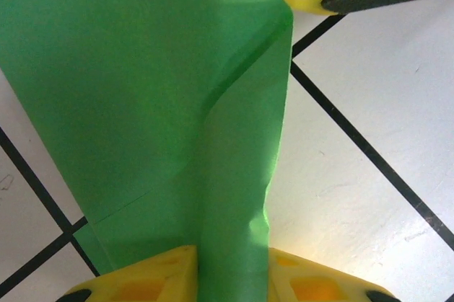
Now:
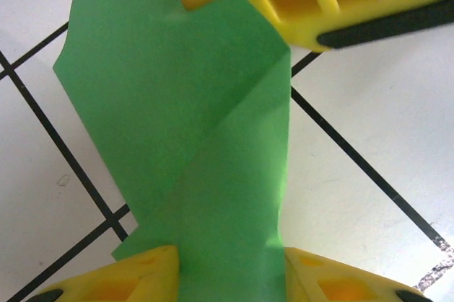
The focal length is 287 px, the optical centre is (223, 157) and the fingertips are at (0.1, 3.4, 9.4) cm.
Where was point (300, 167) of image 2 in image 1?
[307, 167]
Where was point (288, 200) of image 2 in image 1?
[292, 207]
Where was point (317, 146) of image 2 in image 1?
[328, 142]
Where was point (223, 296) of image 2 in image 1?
out of view
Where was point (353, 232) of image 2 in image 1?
[367, 247]
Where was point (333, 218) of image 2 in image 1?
[345, 230]
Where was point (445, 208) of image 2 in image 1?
out of view
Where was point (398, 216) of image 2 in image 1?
[420, 228]
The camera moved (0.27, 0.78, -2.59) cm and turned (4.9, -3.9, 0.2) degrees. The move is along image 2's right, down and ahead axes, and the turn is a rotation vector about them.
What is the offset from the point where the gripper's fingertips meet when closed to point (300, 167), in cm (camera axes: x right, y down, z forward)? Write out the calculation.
Same point in image 1: (307, 167)
Lens distortion: small
With the camera's turn undone = (307, 167) rotated by (-4.9, 3.9, -0.2) degrees = (329, 192)
Parallax in x = 329 − 300 = 29 px
Pixels from centre = 329 − 223 = 106 px
Depth = (focal length × move right − pixels from centre × move ahead) / parallax = (287 × 0.27 − 106 × (-2.59)) / 29 = (77.49 − (-274.54)) / 29 = 352.03 / 29 = 12.1 cm
Right of the camera = (x − centre x) × depth / focal length = (300 − 223) × 12.1 / 287 = 3.2 cm
Down from the camera = (y − centre y) × depth / focal length = (167 − 157) × 12.1 / 287 = 0.4 cm
From the fingertips = (right, down, depth) − fingertips = (3.2, 0.4, 12.1) − (0.1, 3.4, 9.4) = (3.1, -3.0, 2.7) cm
Between the fingers? no
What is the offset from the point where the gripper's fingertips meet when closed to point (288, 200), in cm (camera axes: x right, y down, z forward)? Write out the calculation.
Same point in image 1: (292, 207)
Lens distortion: small
With the camera's turn undone = (292, 207) rotated by (-4.9, 3.9, -0.2) degrees = (315, 234)
Parallax in y = 234 − 200 = 34 px
Pixels from centre = 234 − 157 = 77 px
Depth = (focal length × move down − pixels from centre × move ahead) / parallax = (287 × 0.78 − 77 × (-2.59)) / 34 = (223.86 − (-199.43)) / 34 = 423.29 / 34 = 12.4 cm
Right of the camera = (x − centre x) × depth / focal length = (288 − 223) × 12.4 / 287 = 2.8 cm
Down from the camera = (y − centre y) × depth / focal length = (200 − 157) × 12.4 / 287 = 1.9 cm
From the fingertips = (right, down, depth) − fingertips = (2.8, 1.9, 12.4) − (0.1, 3.4, 9.4) = (2.7, -1.5, 3.0) cm
Between the fingers? no
